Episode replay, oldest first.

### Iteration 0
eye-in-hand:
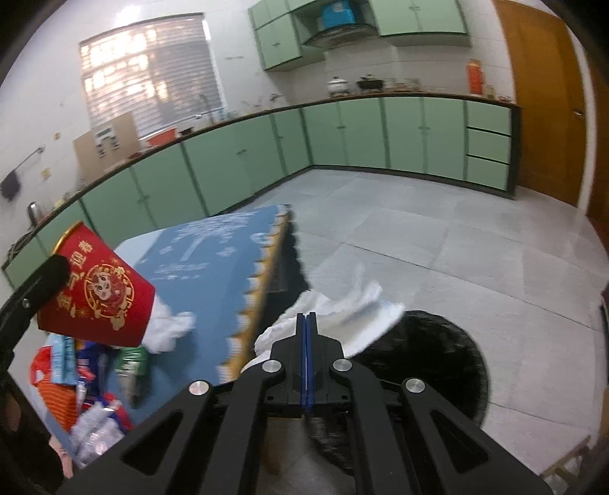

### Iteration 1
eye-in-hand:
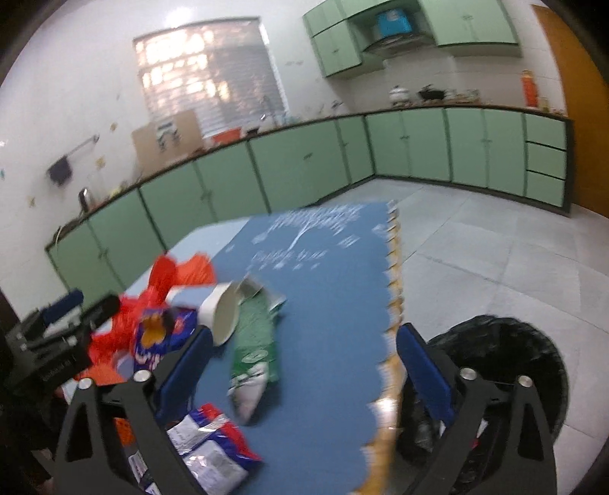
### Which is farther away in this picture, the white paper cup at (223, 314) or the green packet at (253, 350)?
The white paper cup.

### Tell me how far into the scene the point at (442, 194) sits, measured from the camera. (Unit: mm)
1734 millimeters.

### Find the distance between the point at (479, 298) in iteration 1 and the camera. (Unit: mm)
771 millimeters.

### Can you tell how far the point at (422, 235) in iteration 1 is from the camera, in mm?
1280 millimeters.

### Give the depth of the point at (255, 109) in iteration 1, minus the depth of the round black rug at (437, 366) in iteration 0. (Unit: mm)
1630 millimeters.

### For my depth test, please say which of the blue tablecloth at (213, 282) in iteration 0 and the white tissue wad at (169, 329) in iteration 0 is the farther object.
The blue tablecloth.

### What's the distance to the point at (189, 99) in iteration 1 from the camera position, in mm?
1632 millimeters.

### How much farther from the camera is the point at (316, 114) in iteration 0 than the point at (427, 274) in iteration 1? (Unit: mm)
1136 millimeters.

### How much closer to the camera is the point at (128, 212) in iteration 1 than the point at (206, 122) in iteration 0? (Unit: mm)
645 millimeters.

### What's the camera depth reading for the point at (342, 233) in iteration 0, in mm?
1355 millimeters.

